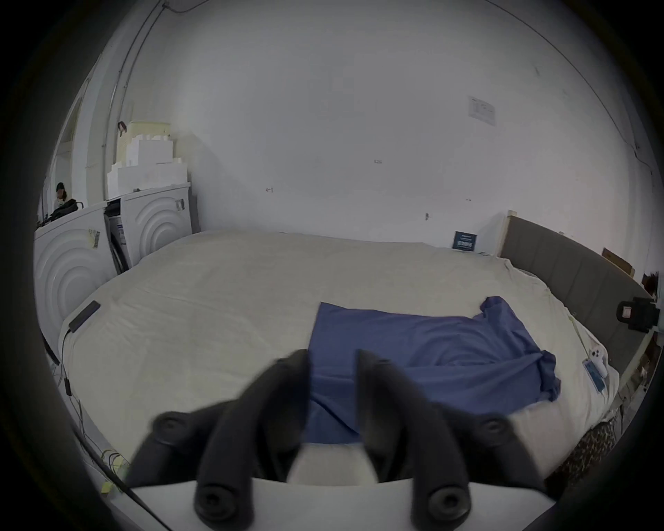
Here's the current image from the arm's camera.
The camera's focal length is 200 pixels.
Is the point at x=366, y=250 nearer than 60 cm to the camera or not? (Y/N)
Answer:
N
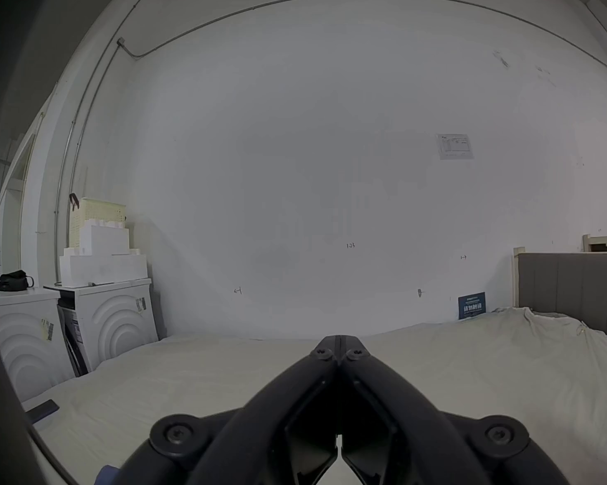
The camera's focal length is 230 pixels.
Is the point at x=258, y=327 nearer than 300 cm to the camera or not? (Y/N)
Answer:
Y
